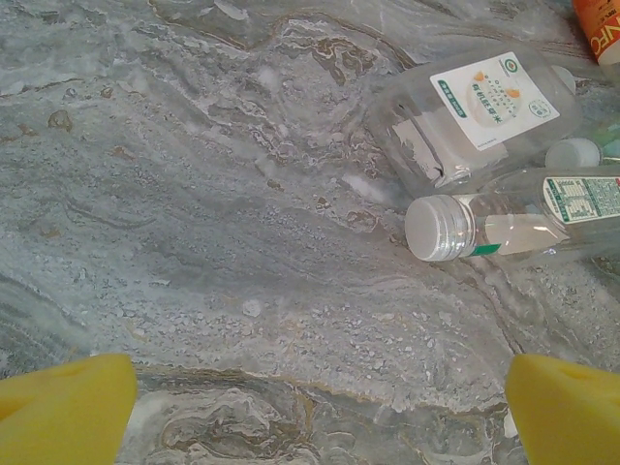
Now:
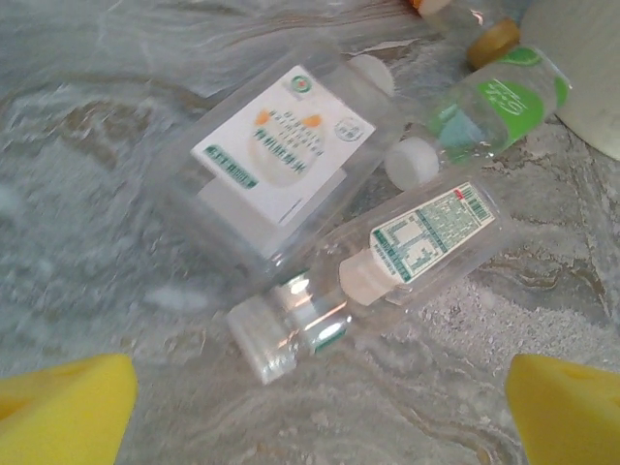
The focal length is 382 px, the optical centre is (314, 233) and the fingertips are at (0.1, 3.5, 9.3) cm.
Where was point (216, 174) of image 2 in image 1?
[442, 99]
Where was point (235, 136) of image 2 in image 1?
[459, 81]
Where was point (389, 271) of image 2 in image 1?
[554, 209]
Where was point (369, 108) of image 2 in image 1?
[557, 101]
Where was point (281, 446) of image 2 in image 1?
[412, 322]
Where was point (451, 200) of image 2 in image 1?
[612, 183]
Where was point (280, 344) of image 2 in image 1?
[458, 233]
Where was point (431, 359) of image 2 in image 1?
[543, 317]
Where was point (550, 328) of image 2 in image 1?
out of view
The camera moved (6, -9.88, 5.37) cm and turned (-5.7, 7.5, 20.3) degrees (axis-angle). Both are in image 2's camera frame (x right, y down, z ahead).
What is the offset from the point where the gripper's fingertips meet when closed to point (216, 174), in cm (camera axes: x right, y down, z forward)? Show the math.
In image 1: (442, 99)
Lens distortion: small
Corrected for the turn = (442, 99) rotated by (5.7, -7.5, -20.3) degrees = (333, 31)
Parallax in y = 31 - 174 = -143 px
Pixels from centre = 31 - 233 = -202 px
Depth = (focal length × move down - pixels from centre × move ahead) / parallax = (382 × (-9.88) - (-202) × 5.37) / (-143) = (-3774.16 - (-1084.74)) / (-143) = -2689.42 / (-143) = 18.8 cm
Right of the camera = (x - centre x) × depth / focal length = (216 - 314) × 18.8 / 382 = -4.8 cm
Down from the camera = (y - centre y) × depth / focal length = (174 - 233) × 18.8 / 382 = -2.9 cm
From the fingertips = (right, down, depth) - fingertips = (-4.8, -2.9, 18.8) - (0.1, 3.5, 9.3) = (-4.9, -6.4, 9.5) cm
If I closed now, would that point be between the fingertips? no
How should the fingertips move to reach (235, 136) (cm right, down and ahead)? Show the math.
In image 1: (459, 81)
Lens distortion: small
Corrected for the turn = (459, 81) rotated by (5.7, -7.5, -20.3) degrees = (342, 8)
Parallax in y = 8 - 136 = -128 px
Pixels from centre = 8 - 233 = -225 px
Depth = (focal length × move down - pixels from centre × move ahead) / parallax = (382 × (-9.88) - (-225) × 5.37) / (-128) = (-3774.16 - (-1208.25)) / (-128) = -2565.91 / (-128) = 20.0 cm
Right of the camera = (x - centre x) × depth / focal length = (235 - 314) × 20.0 / 382 = -4.1 cm
Down from the camera = (y - centre y) × depth / focal length = (136 - 233) × 20.0 / 382 = -5.1 cm
From the fingertips = (right, down, depth) - fingertips = (-4.1, -5.1, 20.0) - (0.1, 3.5, 9.3) = (-4.2, -8.6, 10.7) cm
If I closed now, would that point be between the fingertips? no
